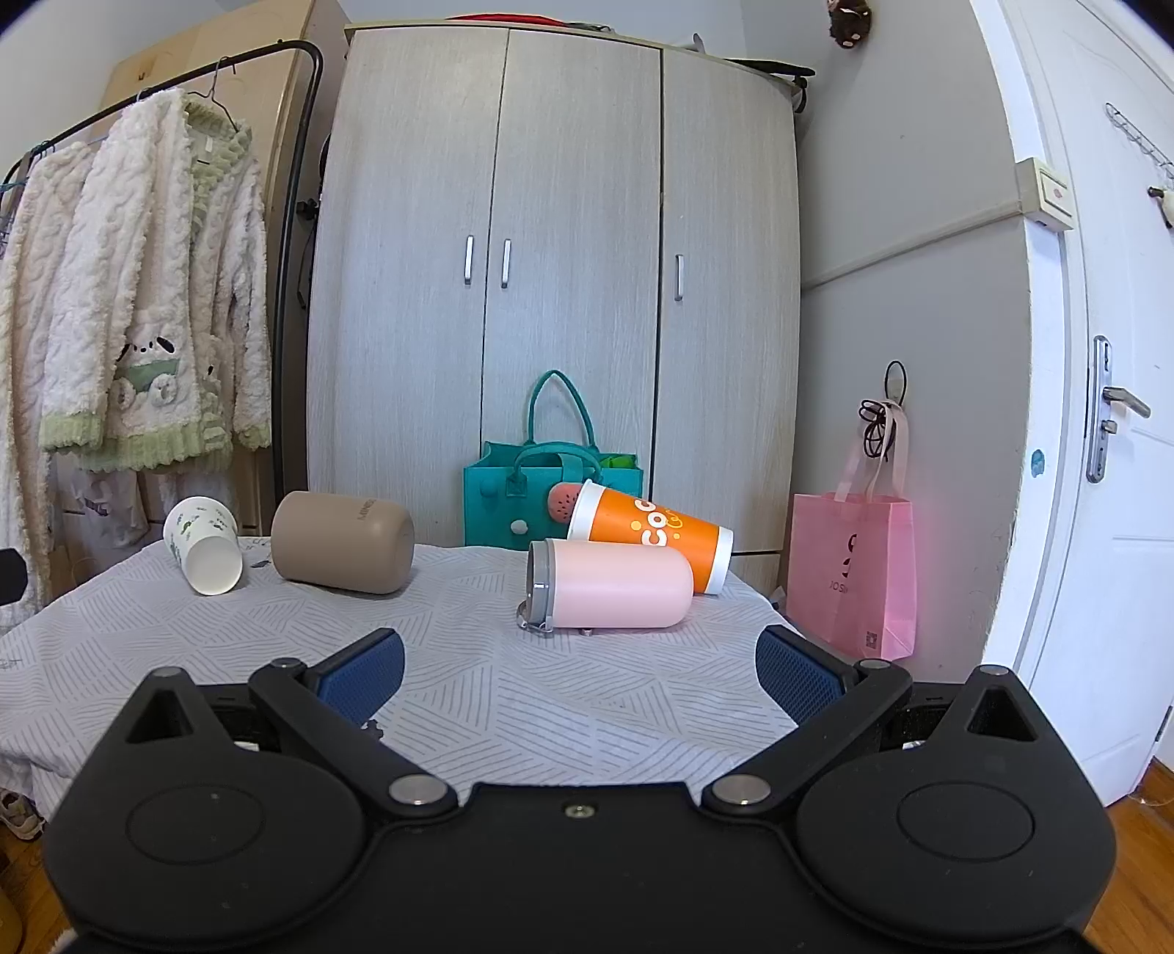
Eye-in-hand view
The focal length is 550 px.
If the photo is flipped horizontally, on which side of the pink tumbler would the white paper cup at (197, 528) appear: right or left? Right.
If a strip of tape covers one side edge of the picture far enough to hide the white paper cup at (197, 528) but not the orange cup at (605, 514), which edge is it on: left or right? Left.
